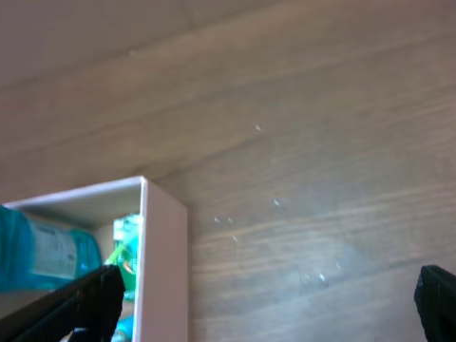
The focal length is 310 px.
left or right for the bottle at (x=24, y=255)
Answer in a sentence.
Answer:
With respect to the fingers, the bottle at (x=24, y=255) is located on the left.
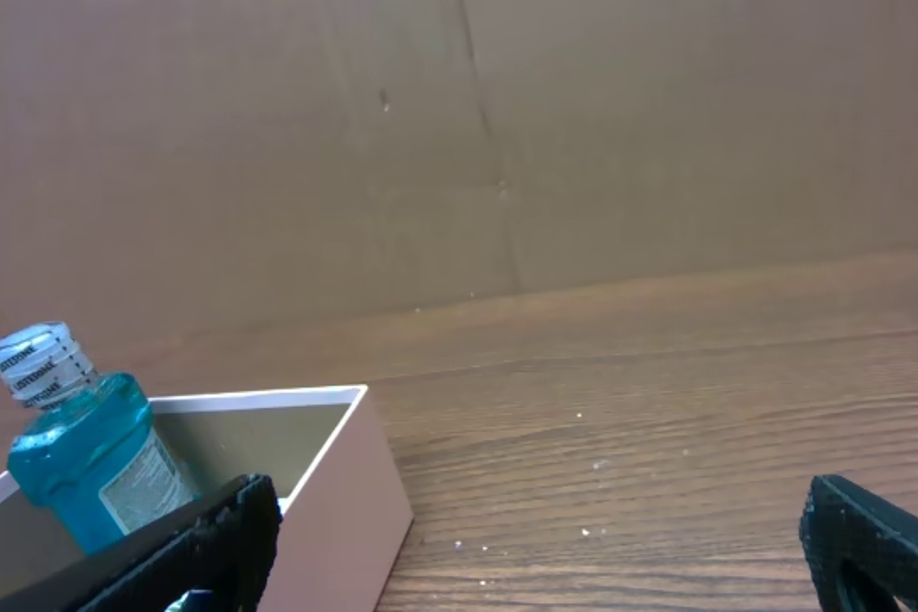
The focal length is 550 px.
left or right for the bottle
Answer in a sentence.
Answer:
With respect to the fingers, the bottle is located on the left.
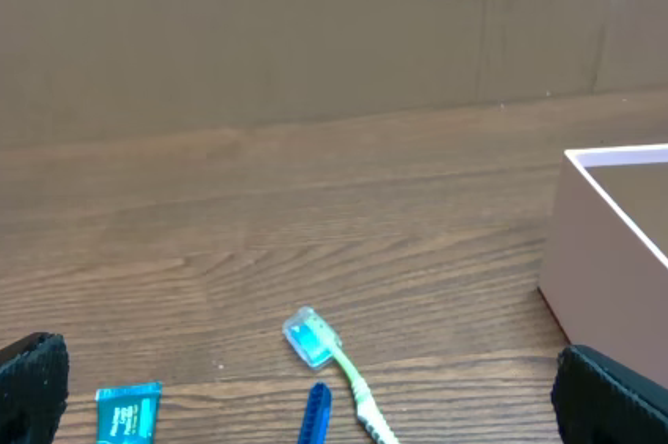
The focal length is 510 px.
left or right for the toothpaste tube
Answer in a sentence.
Answer:
With respect to the fingers, the toothpaste tube is located on the left.
